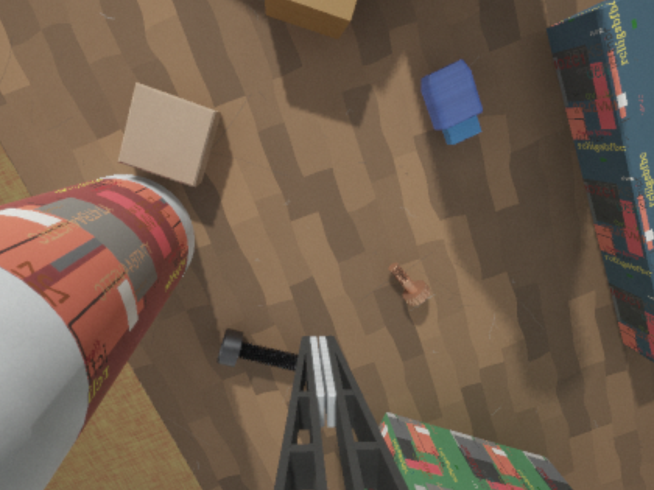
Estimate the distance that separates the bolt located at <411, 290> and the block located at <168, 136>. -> The bolt located at <411, 290> and the block located at <168, 136> are 14 centimeters apart.
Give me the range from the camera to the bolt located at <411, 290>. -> The bolt located at <411, 290> lies at roughly 20 centimeters from the camera.
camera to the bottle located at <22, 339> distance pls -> Along the camera's viewing axis, the bottle located at <22, 339> is 7 centimeters out.
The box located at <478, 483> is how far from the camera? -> Measured from the camera, the box located at <478, 483> is 21 centimeters away.
